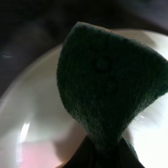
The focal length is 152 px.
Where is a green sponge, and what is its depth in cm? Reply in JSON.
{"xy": [112, 84], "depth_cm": 7.3}
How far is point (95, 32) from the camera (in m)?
0.077
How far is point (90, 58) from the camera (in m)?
0.076
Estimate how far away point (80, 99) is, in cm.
7.6
